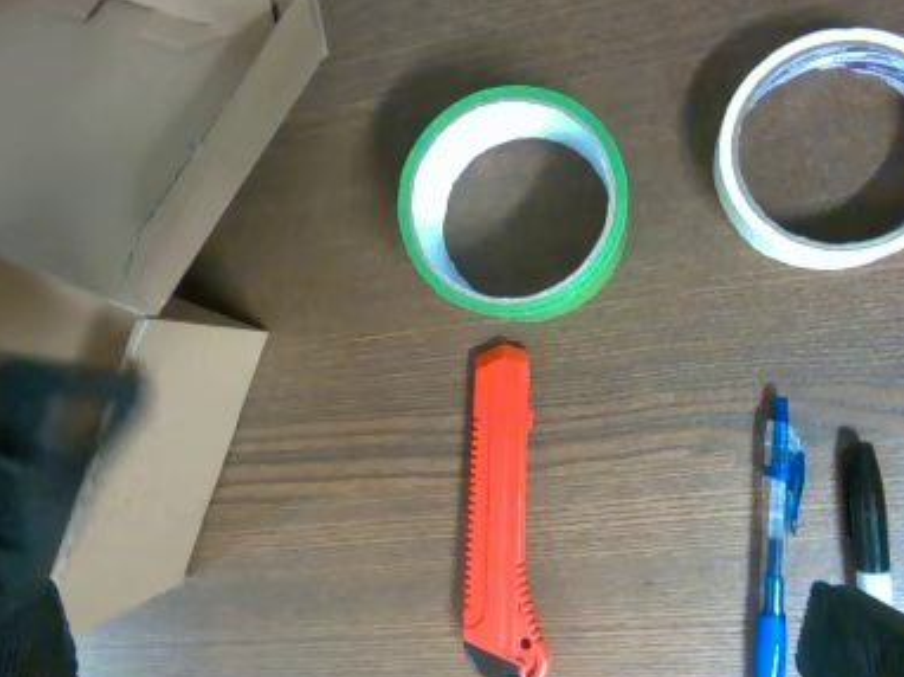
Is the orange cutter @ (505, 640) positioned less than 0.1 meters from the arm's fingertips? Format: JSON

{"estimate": false}

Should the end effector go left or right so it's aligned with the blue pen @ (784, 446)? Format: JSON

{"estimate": "right"}

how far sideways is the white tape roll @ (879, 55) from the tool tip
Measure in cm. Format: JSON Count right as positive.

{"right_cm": 16.9}

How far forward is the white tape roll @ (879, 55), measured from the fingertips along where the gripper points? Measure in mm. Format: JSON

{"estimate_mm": 247}

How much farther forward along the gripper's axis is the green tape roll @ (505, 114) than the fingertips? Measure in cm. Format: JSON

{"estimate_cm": 25.0}

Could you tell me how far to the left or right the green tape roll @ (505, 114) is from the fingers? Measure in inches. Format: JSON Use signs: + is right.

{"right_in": 0.9}

